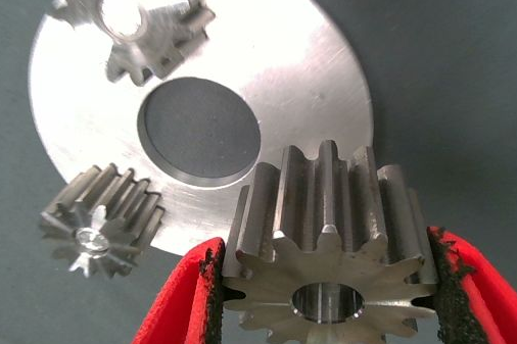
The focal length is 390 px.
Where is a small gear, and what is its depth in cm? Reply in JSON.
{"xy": [104, 216], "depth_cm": 15.5}
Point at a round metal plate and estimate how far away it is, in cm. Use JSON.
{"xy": [274, 48], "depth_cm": 14.4}
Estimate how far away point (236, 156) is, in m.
0.173
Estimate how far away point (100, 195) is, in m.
0.161
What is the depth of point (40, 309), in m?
0.242
